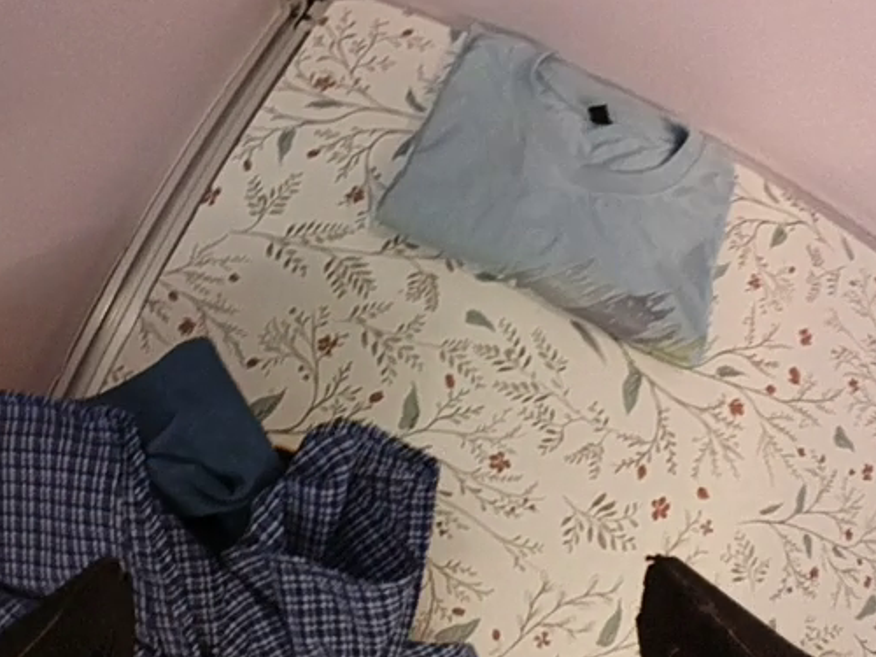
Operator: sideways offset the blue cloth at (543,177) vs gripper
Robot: Approximately 0.116 m right.
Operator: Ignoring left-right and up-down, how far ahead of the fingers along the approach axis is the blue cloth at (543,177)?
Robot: 0.361 m or so.
